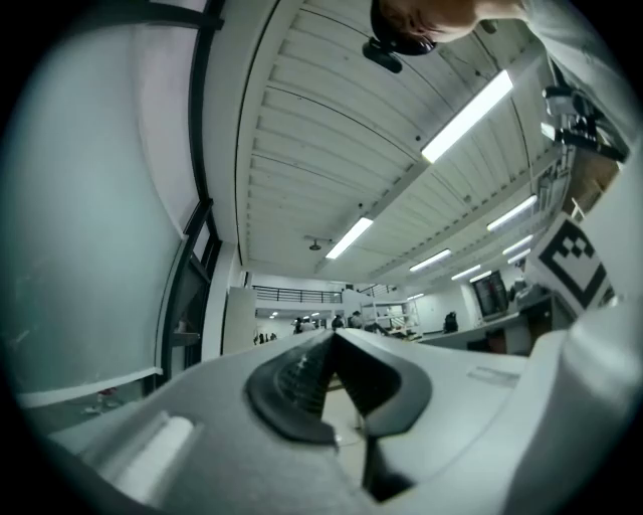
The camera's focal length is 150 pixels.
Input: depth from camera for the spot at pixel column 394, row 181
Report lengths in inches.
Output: It's about 66.2 in away.
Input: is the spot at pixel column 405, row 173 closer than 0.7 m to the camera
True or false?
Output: False
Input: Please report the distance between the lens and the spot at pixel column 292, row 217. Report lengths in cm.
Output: About 221.9 cm from the camera.
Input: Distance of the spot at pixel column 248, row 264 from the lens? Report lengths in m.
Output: Roughly 3.264 m from the viewpoint.
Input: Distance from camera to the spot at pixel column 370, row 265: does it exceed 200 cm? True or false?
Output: True
